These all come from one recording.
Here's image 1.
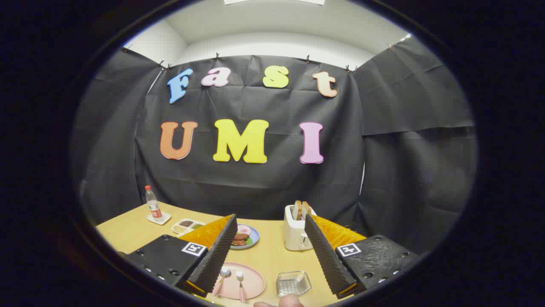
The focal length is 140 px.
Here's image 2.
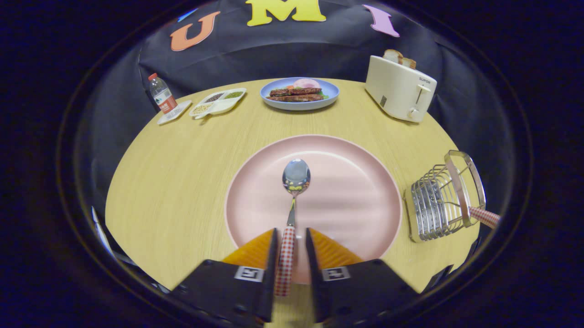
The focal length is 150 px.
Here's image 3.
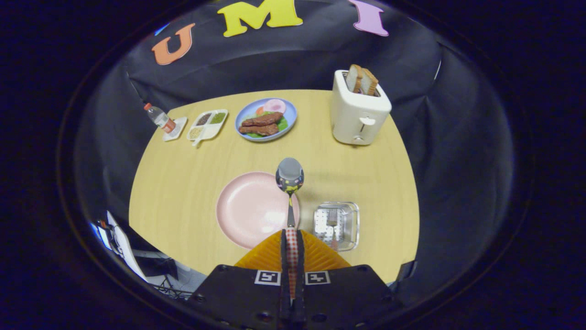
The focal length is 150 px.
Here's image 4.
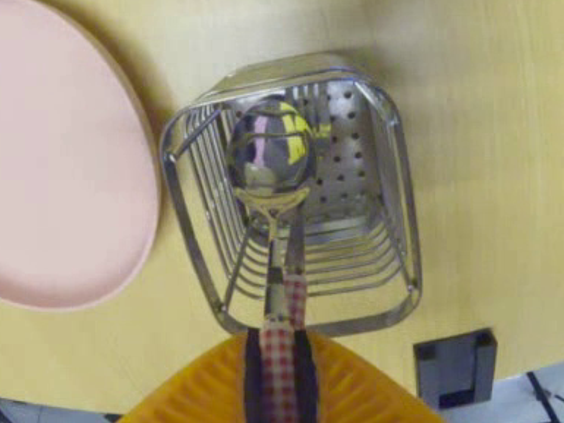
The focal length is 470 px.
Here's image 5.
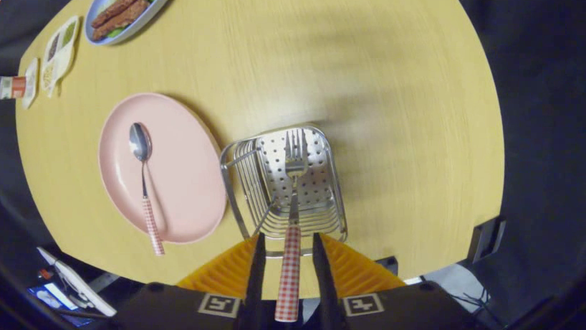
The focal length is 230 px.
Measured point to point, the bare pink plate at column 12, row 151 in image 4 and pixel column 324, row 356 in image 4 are 21.7 cm apart.
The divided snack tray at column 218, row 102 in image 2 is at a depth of 31.3 cm.
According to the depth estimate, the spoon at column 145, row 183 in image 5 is 26.0 cm from the camera.
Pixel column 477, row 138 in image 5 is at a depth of 21.1 cm.
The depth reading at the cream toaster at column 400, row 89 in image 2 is 20.4 cm.
